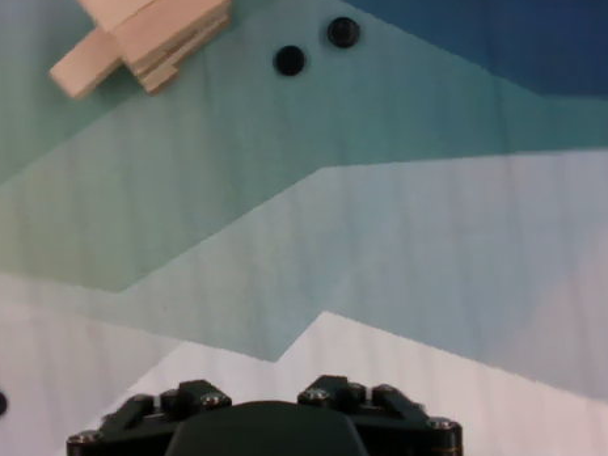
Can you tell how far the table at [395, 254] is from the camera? Around 45.3 cm
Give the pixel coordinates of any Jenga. [144, 39]
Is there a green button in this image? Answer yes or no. No
